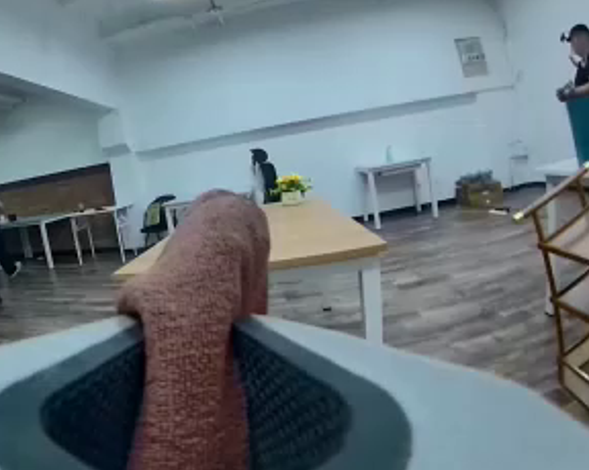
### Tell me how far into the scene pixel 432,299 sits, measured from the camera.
Maybe 6.7 ft.

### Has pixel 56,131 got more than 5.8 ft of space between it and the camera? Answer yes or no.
Yes.

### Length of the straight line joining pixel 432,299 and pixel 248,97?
Roughly 10.1 ft in a straight line.

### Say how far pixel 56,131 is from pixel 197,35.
Looks like 8.7 ft.

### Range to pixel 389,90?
12.6 ft.

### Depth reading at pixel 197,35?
That's 11.1 ft.

